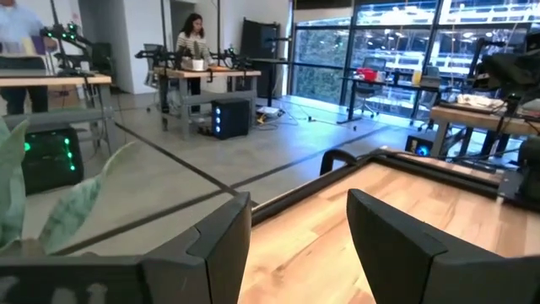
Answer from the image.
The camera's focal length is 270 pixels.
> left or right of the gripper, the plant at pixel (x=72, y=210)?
left
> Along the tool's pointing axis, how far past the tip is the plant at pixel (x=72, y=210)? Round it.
8 cm
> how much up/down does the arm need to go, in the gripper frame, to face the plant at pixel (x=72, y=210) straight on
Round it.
5 cm down
